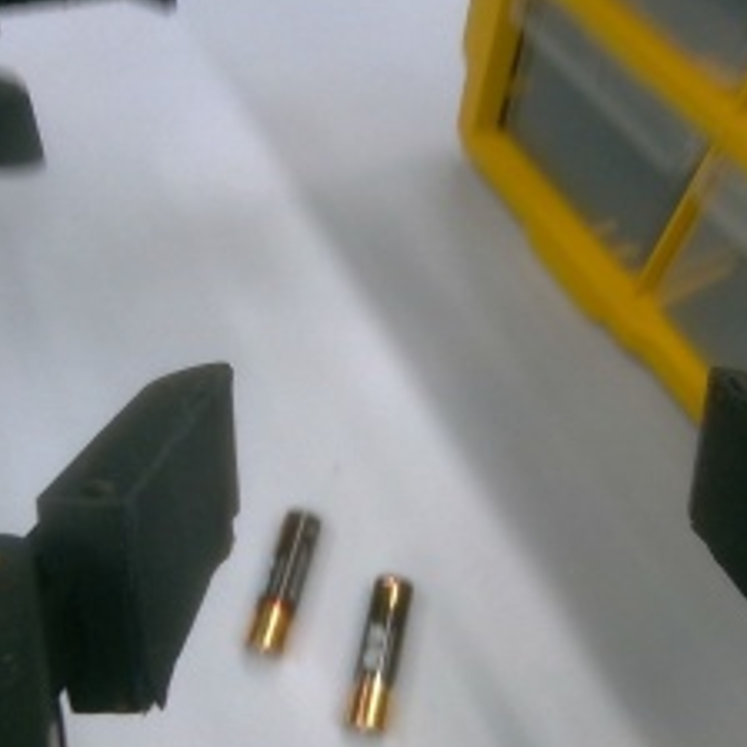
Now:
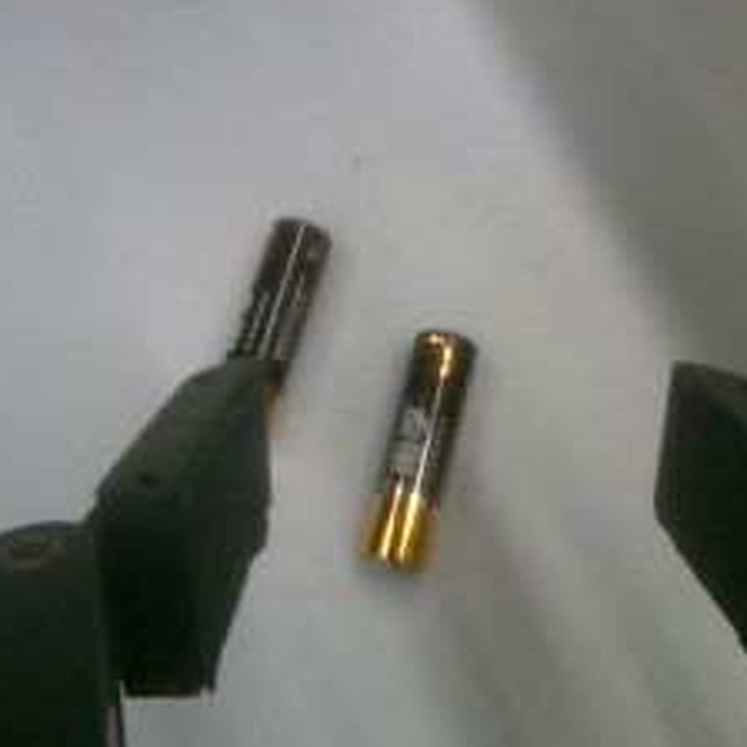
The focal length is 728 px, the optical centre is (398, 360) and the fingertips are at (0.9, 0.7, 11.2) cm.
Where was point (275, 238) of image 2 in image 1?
[287, 522]
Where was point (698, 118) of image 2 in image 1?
[547, 432]
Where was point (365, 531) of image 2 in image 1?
[346, 708]
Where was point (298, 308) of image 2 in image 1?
[302, 566]
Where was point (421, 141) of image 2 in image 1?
[376, 454]
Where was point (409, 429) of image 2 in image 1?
[372, 639]
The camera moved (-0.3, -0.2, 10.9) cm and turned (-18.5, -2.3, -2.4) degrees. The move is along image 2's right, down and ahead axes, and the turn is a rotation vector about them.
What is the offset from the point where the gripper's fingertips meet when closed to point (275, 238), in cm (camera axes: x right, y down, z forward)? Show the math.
In image 1: (287, 522)
Lens distortion: small
Corrected for the turn = (287, 522) rotated by (18.5, 2.3, 2.4) degrees = (317, 280)
Parallax in x = 317 - 275 = 42 px
Pixels from centre = 317 - 398 = -81 px
Depth = (focal length * move right - pixels from centre * move ahead) / parallax = (728 * (-0.3) - (-81) * 10.9) / 42 = (-218.4 - (-882.9)) / 42 = 664.5 / 42 = 15.8 cm
Right of the camera = (x - centre x) * depth / focal length = (275 - 398) * 15.8 / 728 = -2.7 cm
Down from the camera = (y - centre y) * depth / focal length = (238 - 360) * 15.8 / 728 = -2.6 cm
Offset = (right, down, depth) - fingertips = (-2.7, -2.6, 15.8) - (0.9, 0.7, 11.2) = (-3.6, -3.3, 4.6) cm
If I closed now, would that point be between the fingertips? no
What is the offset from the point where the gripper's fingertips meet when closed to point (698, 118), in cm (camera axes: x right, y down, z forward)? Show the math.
In image 1: (547, 432)
Lens distortion: small
Corrected for the turn = (547, 432) rotated by (18.5, 2.3, 2.4) degrees = (583, 201)
Parallax in x = 583 - 698 = -115 px
Pixels from centre = 583 - 398 = 185 px
Depth = (focal length * move right - pixels from centre * move ahead) / parallax = (728 * (-0.3) - 185 * 10.9) / (-115) = (-218.4 - 2016.5) / (-115) = -2234.9 / (-115) = 19.4 cm
Right of the camera = (x - centre x) * depth / focal length = (698 - 398) * 19.4 / 728 = 8.0 cm
Down from the camera = (y - centre y) * depth / focal length = (118 - 360) * 19.4 / 728 = -6.4 cm
Offset = (right, down, depth) - fingertips = (8.0, -6.4, 19.4) - (0.9, 0.7, 11.2) = (7.1, -7.1, 8.2) cm
If I closed now, would that point be between the fingertips? no
